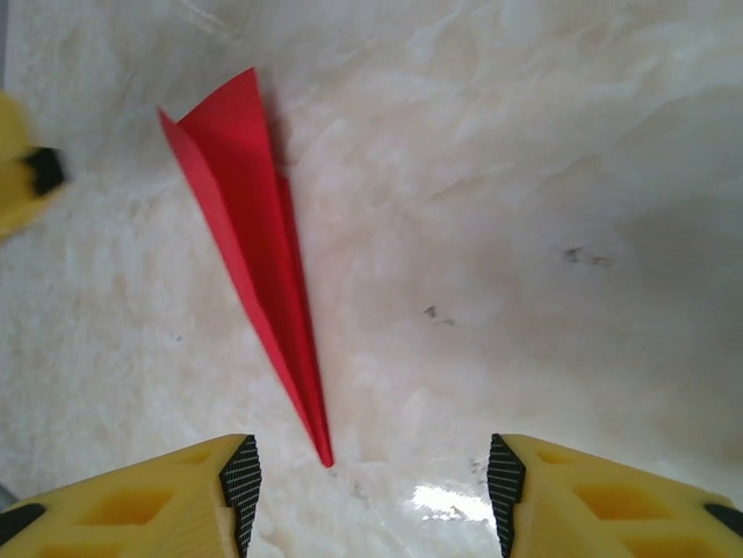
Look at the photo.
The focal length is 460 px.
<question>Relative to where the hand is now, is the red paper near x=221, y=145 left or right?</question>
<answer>left</answer>
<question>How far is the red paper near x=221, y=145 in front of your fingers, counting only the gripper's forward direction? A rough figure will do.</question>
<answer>7 inches</answer>
